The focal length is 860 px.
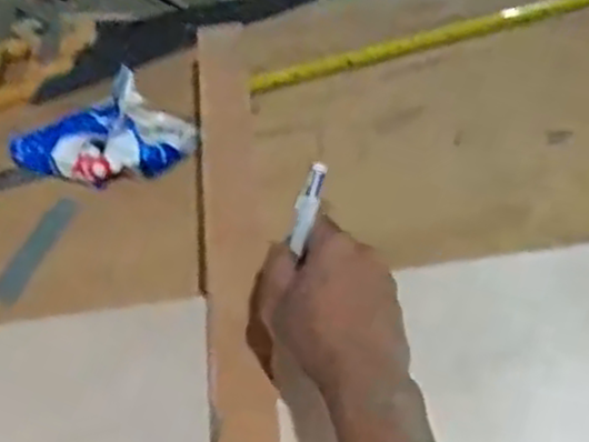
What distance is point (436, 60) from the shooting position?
2.803 feet

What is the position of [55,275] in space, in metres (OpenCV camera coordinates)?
(-0.207, 0.047, 0.748)

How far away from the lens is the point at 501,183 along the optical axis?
74.9cm

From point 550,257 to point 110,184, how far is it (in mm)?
388

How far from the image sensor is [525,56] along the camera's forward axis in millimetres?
856

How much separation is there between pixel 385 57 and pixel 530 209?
22.8 cm

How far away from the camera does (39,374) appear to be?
60.3 cm

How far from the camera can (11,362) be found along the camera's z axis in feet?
2.002

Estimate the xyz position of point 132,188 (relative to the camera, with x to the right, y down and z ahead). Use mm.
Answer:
(-145, -30, 775)

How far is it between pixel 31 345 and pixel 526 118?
1.597ft

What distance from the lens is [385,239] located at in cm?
70.8

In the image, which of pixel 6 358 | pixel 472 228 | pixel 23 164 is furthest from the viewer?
pixel 23 164

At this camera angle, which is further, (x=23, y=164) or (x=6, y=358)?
(x=23, y=164)

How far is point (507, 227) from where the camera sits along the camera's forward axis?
2.333 feet

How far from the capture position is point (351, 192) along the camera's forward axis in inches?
29.27

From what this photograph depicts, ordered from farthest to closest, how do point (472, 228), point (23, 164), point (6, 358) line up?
1. point (23, 164)
2. point (472, 228)
3. point (6, 358)

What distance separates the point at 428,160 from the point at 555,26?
243 millimetres

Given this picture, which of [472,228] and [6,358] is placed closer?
[6,358]

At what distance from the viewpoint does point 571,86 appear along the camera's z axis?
0.830 metres

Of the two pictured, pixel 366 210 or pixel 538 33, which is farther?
pixel 538 33

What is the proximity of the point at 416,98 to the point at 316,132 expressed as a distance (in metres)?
0.111

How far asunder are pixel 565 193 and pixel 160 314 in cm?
36.1

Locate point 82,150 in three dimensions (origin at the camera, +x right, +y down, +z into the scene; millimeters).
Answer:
(-191, -64, 781)
